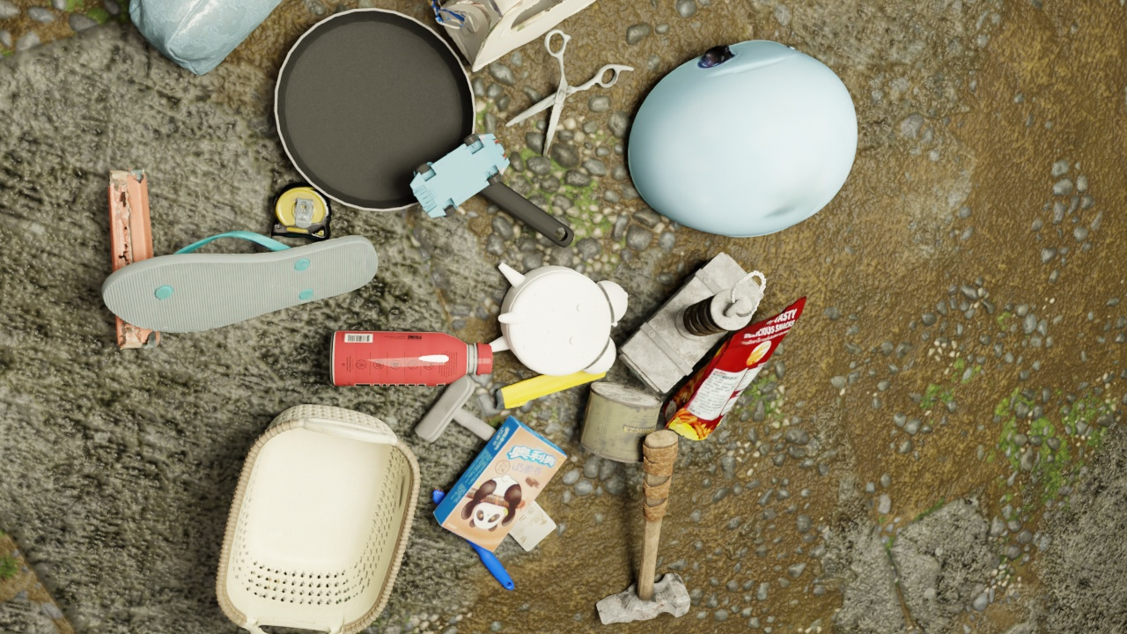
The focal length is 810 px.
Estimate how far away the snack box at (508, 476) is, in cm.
97.4
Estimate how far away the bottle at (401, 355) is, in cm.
90.6
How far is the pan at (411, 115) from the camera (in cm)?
88.2
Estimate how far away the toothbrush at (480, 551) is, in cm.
101.6
